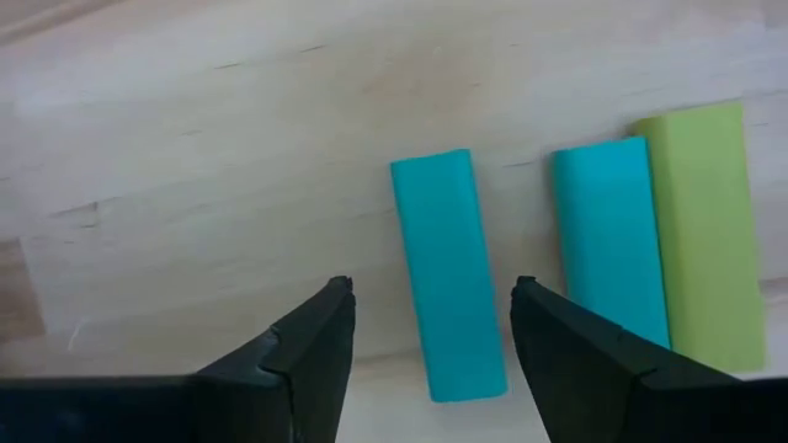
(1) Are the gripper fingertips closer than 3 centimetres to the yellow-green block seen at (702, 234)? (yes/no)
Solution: no
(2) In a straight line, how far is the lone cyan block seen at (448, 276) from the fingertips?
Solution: 1.4 centimetres
